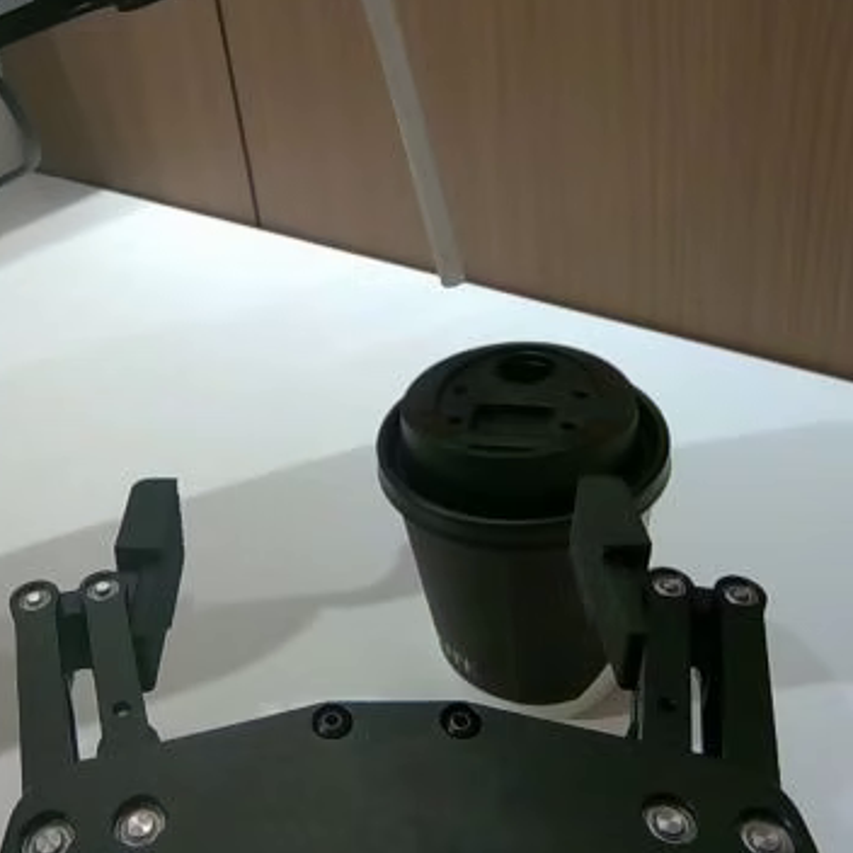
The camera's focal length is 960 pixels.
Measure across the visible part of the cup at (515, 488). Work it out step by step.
Actual span ≈ 11.2 cm
Endpoints: (470, 682), (549, 345)
Span in pixels = √((549 - 470)² + (682 - 345)²) = 346 px
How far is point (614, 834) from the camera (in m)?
0.099
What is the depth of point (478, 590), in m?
0.279
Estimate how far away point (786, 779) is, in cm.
27.9
